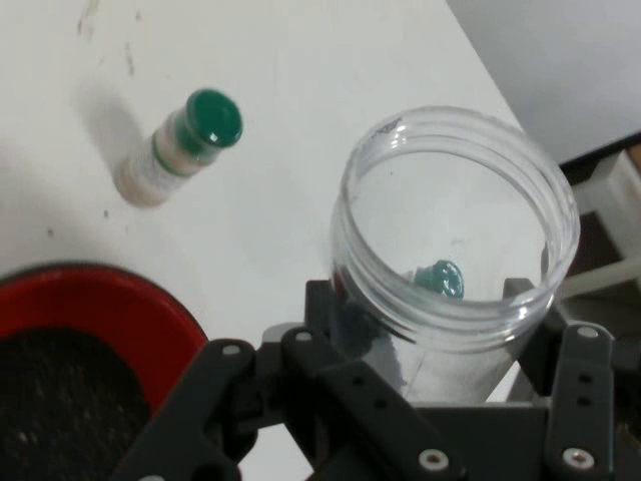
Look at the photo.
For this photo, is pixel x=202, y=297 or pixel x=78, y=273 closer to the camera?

pixel x=78, y=273

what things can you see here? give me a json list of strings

["red bowl with dark contents", "small bottle with a green cap", "clear open container", "black gripper", "white table"]

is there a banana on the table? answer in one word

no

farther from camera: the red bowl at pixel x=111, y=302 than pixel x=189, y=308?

no

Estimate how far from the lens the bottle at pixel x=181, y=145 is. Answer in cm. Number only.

35.5

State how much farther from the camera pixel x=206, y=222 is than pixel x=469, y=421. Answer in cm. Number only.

33.2

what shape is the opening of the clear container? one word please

round

